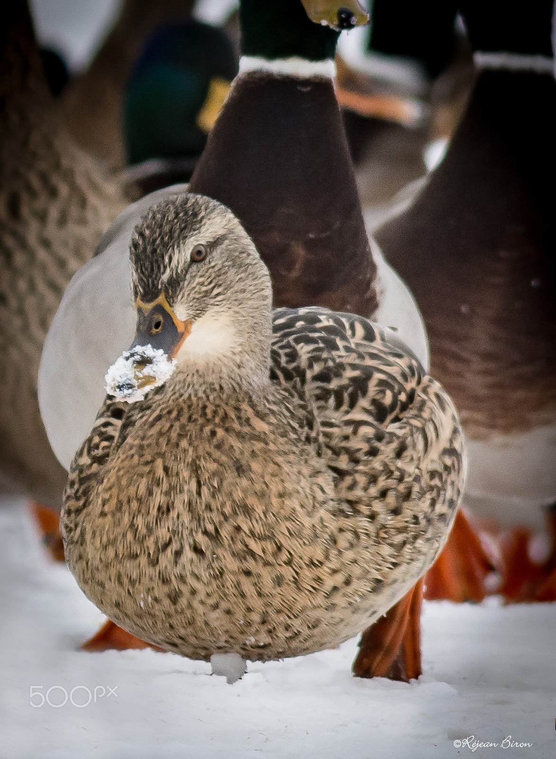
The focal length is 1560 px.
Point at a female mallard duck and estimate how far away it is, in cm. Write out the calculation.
Location: (252, 456)
Endpoints: (188, 194), (301, 653)
Size in pixels = sqrt((301 - 188)^2 + (653 - 194)^2) = 473 px
True size ≈ 21.0 cm
Depth = focal length * true size / size in pixels = 1560 * 21.0 / 473 = 69.3 cm
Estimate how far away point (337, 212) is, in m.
0.83
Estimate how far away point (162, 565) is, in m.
0.68
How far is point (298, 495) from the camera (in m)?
0.69
